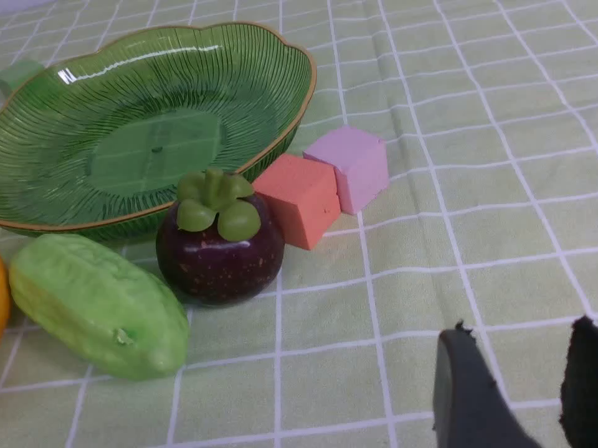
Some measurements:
The surface at x=558, y=295 — depth (centimeters)? Round it. -> 26 centimeters
What's the camera depth reading for the surface at x=308, y=341 (centimeters)? Round it. -> 27 centimeters
Is it the surface at x=442, y=79 or the surface at x=494, y=348 that's farther from the camera? -> the surface at x=442, y=79
Please determine how far apart the surface at x=301, y=178 and the surface at x=559, y=257 are. In centimeters, please. Round it. -> 13 centimeters
